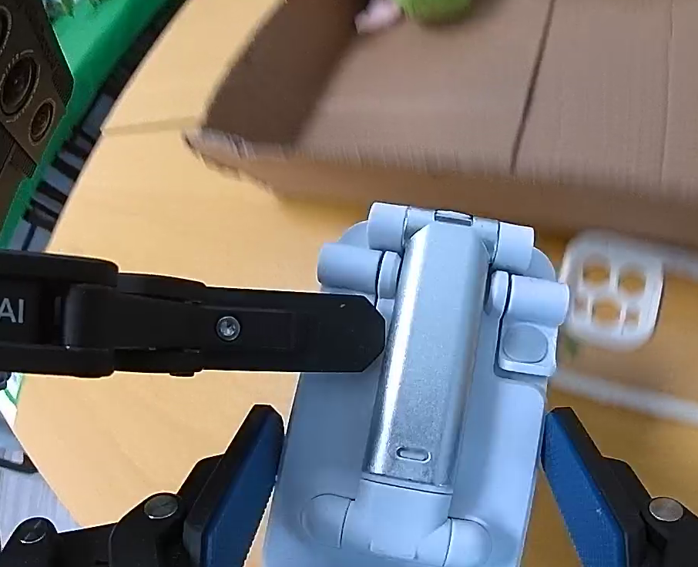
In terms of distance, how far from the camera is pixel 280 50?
12.29 inches

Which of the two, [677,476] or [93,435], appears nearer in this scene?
[677,476]

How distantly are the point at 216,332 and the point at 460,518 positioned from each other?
7.2 centimetres

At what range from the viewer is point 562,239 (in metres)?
0.22

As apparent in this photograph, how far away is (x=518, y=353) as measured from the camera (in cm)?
11.5

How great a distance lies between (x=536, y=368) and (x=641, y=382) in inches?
4.28

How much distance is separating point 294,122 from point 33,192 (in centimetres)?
87.1

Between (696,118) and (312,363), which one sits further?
(696,118)

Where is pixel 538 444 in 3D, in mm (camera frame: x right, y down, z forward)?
(47, 42, 110)

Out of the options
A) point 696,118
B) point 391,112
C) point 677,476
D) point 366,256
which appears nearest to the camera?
point 366,256

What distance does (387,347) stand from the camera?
116 mm

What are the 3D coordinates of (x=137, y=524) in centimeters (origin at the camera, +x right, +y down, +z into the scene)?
(-4.1, 4.4, 7.4)

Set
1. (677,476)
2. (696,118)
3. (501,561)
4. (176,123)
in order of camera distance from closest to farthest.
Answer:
1. (501,561)
2. (677,476)
3. (696,118)
4. (176,123)

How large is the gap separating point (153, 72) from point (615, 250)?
605mm

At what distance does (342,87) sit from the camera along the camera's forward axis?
1.112 feet

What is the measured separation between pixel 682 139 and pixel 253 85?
10.86 inches

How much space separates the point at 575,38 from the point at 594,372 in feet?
0.71

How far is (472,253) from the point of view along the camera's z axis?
117 millimetres

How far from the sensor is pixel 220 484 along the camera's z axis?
87 millimetres

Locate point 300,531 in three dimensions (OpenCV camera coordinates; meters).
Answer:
(-0.014, 0.062, 0.108)

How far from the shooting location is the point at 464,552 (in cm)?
9.6

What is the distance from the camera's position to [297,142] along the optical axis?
0.34 m

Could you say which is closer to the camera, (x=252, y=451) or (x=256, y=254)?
(x=252, y=451)
